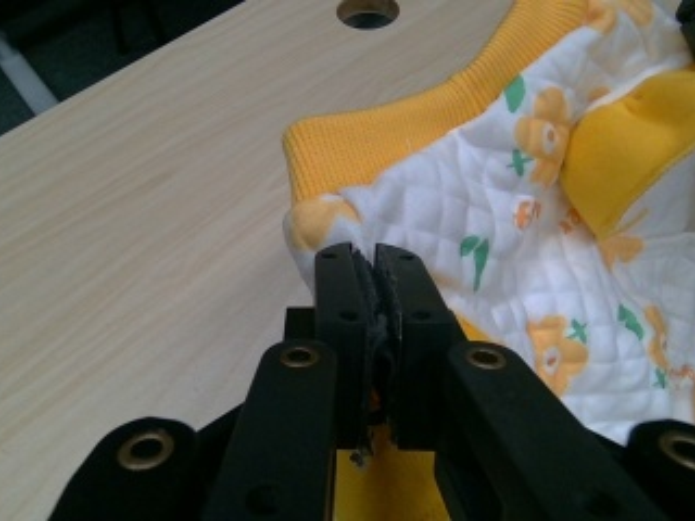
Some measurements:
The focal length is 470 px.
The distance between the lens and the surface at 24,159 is 302 millimeters.
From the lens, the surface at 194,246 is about 265 millimeters away.
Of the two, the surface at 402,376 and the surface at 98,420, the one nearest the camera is the surface at 402,376.
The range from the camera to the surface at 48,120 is 321 millimeters.
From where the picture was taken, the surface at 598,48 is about 129 millimeters away.
